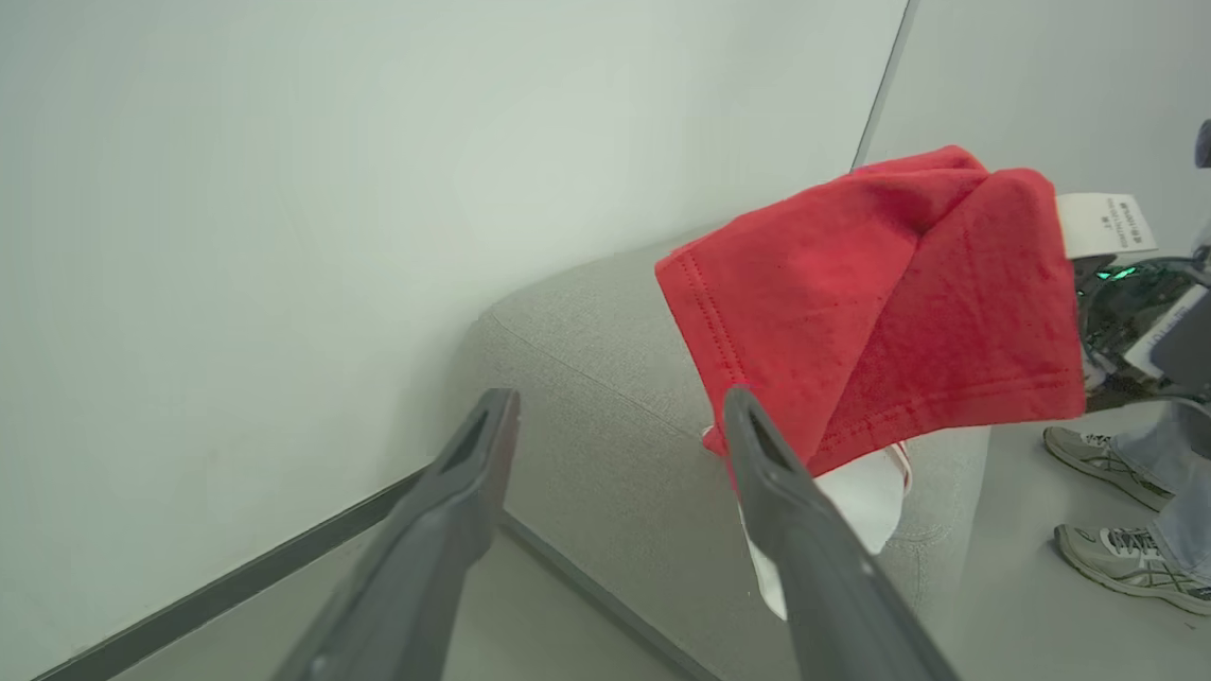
Judging by the image, how wide do you think the garment seen at (871, 300) is in centimeters? -> Around 15.3 cm.
